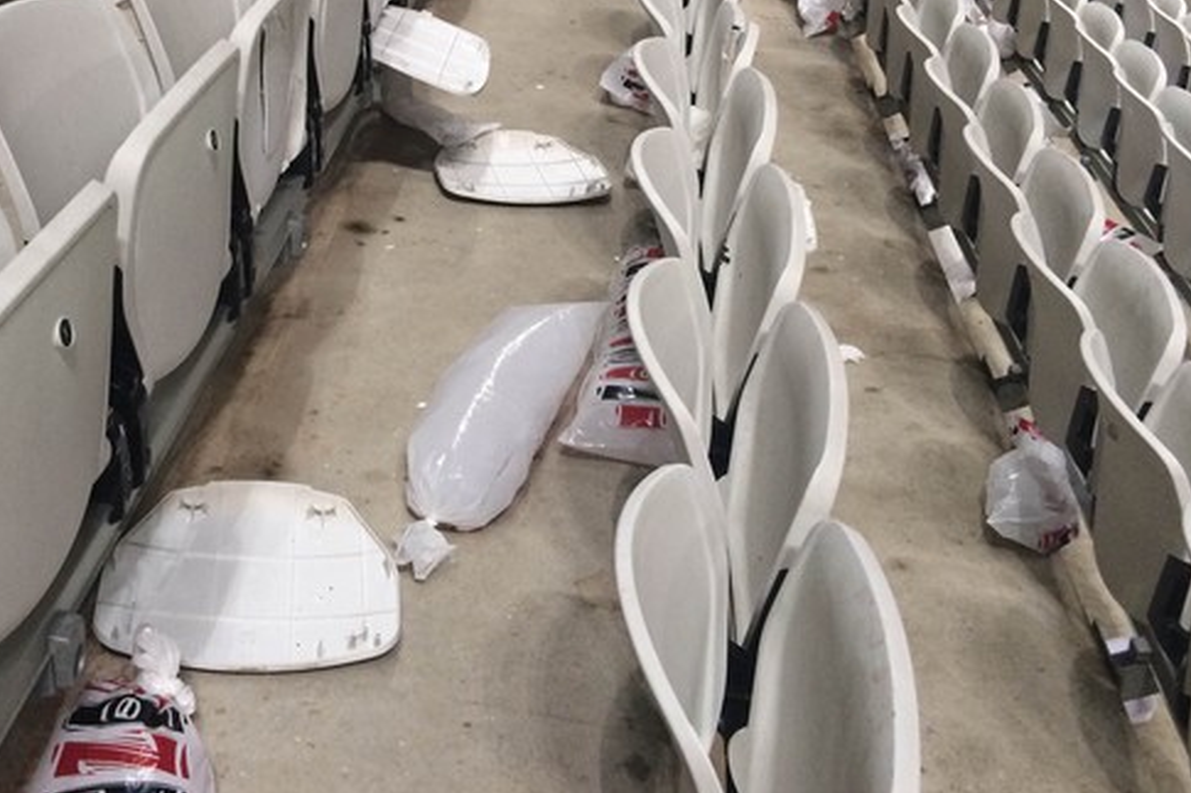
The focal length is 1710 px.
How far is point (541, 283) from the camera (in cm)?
308.4
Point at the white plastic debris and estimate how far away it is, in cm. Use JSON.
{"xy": [254, 580], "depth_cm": 221.2}
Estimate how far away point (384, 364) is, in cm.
276.4
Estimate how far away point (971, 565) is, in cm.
264.8
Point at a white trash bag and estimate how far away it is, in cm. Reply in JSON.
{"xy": [494, 413], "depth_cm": 256.8}
